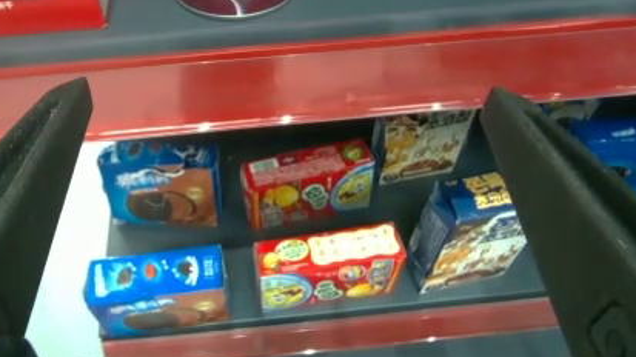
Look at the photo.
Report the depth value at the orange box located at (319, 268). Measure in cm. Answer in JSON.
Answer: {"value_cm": 46.8}
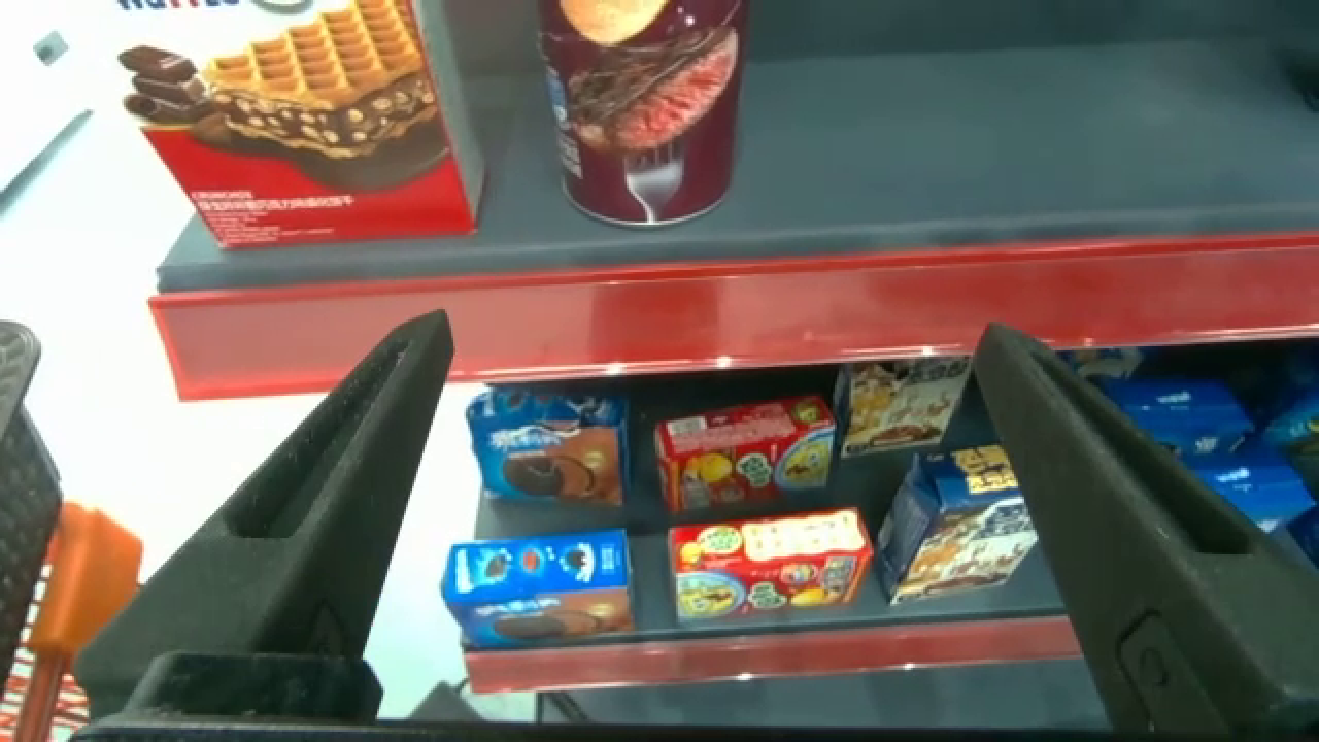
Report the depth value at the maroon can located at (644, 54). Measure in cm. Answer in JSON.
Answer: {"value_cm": 19.6}
